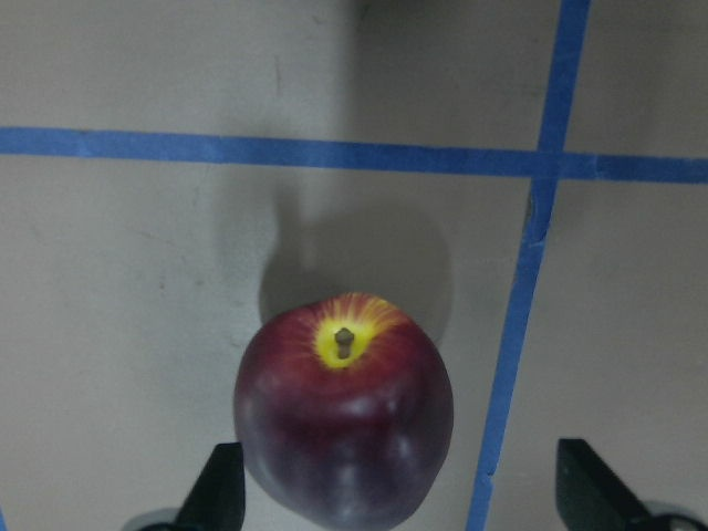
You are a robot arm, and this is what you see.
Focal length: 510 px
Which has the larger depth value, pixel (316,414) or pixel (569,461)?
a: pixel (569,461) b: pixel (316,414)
b

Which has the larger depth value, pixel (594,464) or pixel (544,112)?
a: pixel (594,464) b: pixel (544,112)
b

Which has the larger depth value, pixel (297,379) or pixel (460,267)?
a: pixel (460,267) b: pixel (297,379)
a

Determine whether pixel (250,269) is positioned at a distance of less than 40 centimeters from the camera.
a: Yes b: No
a

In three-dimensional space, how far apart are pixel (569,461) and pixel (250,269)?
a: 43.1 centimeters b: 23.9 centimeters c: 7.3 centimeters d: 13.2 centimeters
d

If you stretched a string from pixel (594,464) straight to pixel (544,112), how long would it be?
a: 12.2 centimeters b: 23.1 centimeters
a

